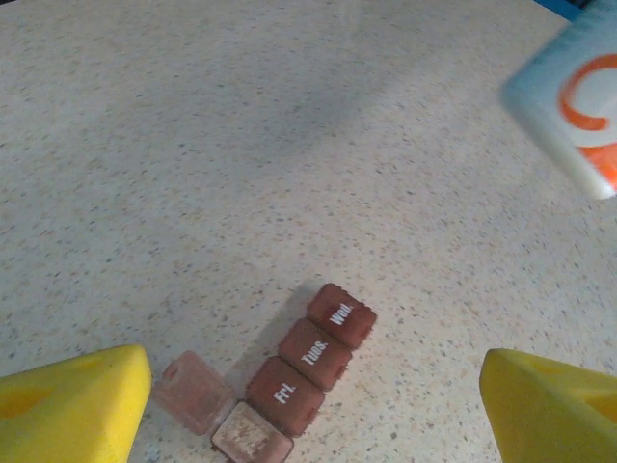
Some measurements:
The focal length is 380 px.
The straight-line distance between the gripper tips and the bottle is 8.9 cm.
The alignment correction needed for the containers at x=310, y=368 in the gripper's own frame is 0.2 cm to the left and 9.4 cm down.
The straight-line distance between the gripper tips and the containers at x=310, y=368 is 12.8 cm.
